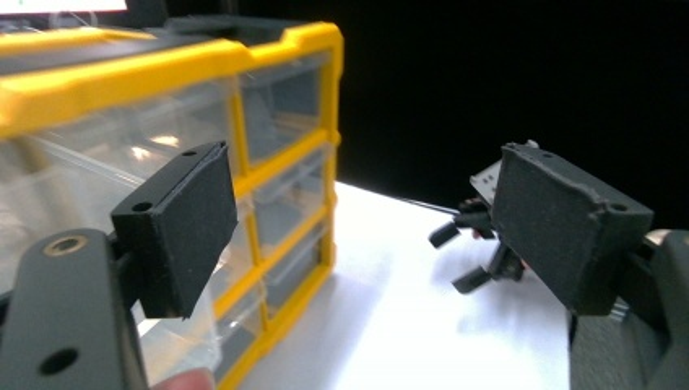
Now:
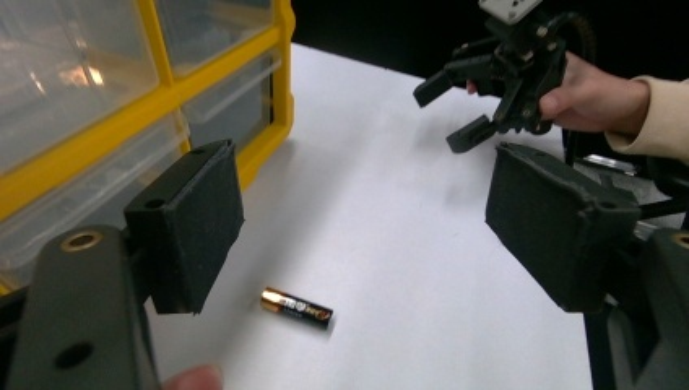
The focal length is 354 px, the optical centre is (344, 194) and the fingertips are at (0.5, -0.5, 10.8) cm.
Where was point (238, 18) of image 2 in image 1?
[300, 201]
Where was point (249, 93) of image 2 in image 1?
[305, 255]
